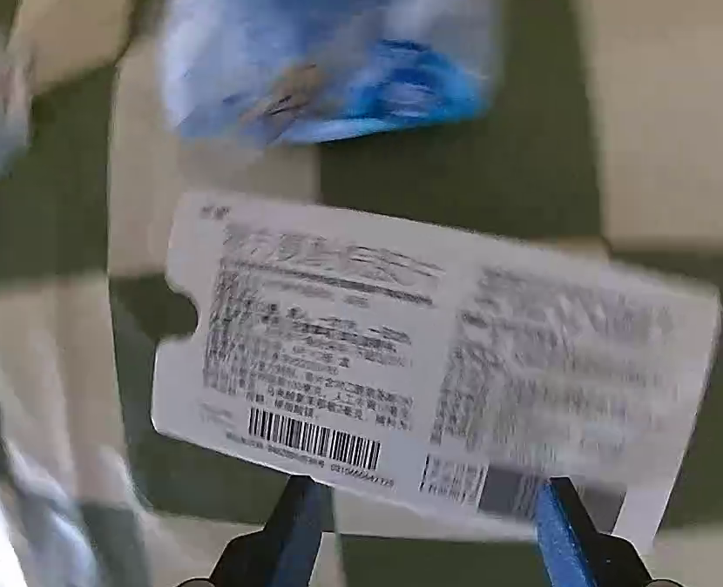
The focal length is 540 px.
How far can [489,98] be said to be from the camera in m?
0.137

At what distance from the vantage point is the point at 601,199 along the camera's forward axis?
12.8 centimetres

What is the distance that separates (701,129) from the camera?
0.395 ft

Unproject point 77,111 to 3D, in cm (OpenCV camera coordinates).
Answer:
(-11.7, -7.6, 18.7)

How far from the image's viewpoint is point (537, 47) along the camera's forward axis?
13.3 centimetres

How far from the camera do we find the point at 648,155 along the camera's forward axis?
0.125 meters

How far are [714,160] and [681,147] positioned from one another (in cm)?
1.0

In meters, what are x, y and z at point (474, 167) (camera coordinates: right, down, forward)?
(0.029, -0.034, 0.138)

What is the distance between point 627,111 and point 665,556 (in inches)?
4.98

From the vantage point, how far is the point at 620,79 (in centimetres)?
12.6

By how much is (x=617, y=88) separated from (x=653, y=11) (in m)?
0.030

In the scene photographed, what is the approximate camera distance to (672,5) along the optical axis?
12.1 cm

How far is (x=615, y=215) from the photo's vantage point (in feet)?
0.418

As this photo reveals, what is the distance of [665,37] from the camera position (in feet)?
0.400

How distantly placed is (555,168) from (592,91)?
0.026 m

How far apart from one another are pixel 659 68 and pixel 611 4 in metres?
0.024

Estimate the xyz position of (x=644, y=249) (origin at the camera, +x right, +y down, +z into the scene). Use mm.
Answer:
(73, -13, 125)
